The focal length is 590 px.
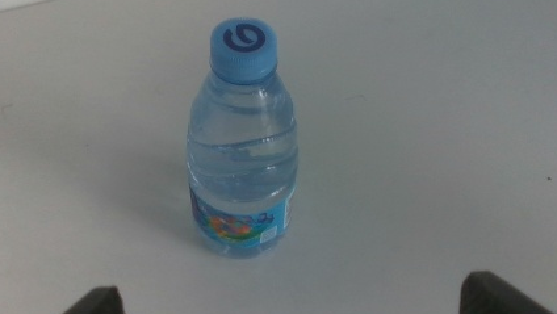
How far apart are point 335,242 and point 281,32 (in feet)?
0.697

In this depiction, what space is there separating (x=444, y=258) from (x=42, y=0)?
0.405 meters

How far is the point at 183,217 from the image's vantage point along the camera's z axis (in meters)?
0.401

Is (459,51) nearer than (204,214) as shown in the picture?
No

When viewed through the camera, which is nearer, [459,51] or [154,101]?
[154,101]

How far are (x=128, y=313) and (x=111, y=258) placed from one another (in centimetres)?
4.1

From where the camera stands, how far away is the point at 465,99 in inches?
19.08

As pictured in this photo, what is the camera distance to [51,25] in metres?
0.516

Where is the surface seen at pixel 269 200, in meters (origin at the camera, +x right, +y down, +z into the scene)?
(-0.005, 0.025, 0.337)

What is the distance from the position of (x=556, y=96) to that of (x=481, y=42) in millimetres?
80

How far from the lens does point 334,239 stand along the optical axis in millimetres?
395

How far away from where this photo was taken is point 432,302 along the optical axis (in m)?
0.369

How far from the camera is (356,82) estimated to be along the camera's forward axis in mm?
489

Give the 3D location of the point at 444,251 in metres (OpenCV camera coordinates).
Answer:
(0.111, 0.063, 0.393)

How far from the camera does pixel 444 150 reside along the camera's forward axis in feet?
1.473

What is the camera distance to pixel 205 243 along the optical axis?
1.275 feet

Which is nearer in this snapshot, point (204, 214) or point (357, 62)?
point (204, 214)

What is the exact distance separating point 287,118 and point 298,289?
0.375 feet

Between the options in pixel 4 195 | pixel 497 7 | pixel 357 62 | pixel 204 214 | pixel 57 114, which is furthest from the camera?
pixel 497 7

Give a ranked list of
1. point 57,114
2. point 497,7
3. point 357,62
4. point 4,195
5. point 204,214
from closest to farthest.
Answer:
point 204,214, point 4,195, point 57,114, point 357,62, point 497,7

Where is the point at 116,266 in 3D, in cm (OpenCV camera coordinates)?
(-10.2, 6.9, 37.6)

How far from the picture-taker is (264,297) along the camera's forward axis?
1.203 feet

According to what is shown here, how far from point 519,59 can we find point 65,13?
0.397 meters
